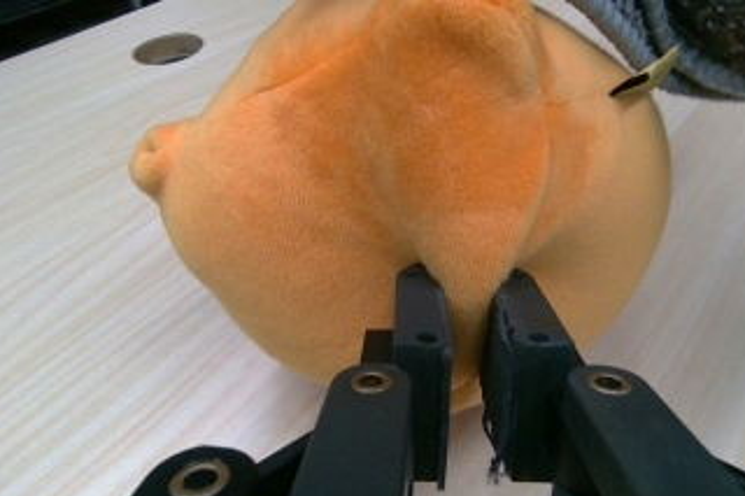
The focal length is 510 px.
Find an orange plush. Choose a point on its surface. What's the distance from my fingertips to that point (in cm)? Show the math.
Where the fingertips would meet: pixel (460, 313), depth ~ 11.4 cm
Orange plush: pixel (415, 133), depth ~ 9.1 cm
Ahead = object depth - fingertip depth = 9.1 - 11.4 = -2.3 cm
Right of the fingertips ~ -1.0 cm
Down from the fingertips ~ -3.4 cm
Distance = sqrt(ahead**2 + right**2 + down**2) = sqrt((-2.3)**2 + (-1.0)**2 + (-3.4)**2) = 4.2 cm
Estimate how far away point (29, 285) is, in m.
0.219
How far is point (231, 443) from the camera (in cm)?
17.0
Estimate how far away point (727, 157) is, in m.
0.263
